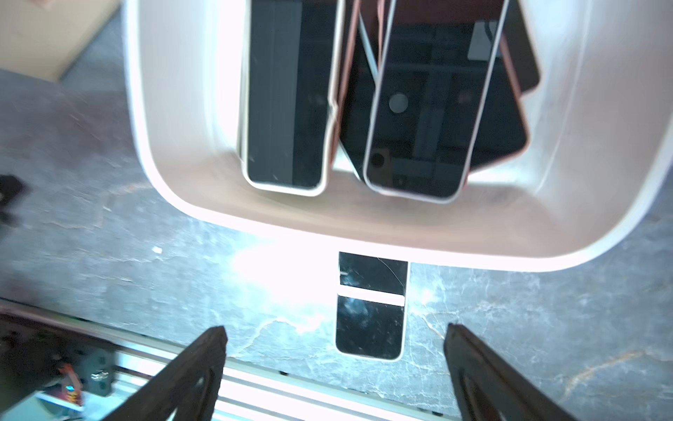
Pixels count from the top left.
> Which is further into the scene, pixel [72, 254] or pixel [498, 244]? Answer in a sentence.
Between pixel [72, 254] and pixel [498, 244], the more distant from the lens is pixel [72, 254].
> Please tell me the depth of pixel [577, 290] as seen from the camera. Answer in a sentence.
The photo places pixel [577, 290] at a depth of 225 millimeters.
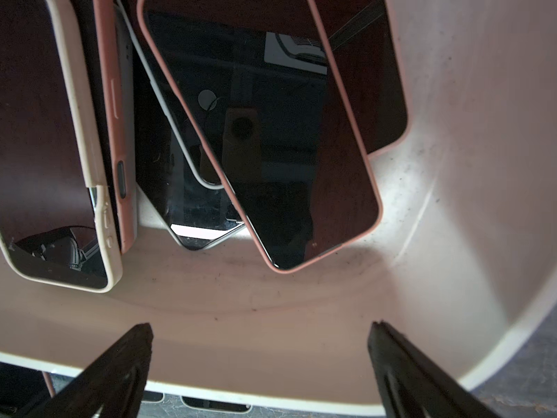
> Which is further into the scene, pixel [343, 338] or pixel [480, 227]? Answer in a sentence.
Between pixel [343, 338] and pixel [480, 227], the more distant from the lens is pixel [343, 338].
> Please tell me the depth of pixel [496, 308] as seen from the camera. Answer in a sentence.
The photo places pixel [496, 308] at a depth of 107 millimeters.
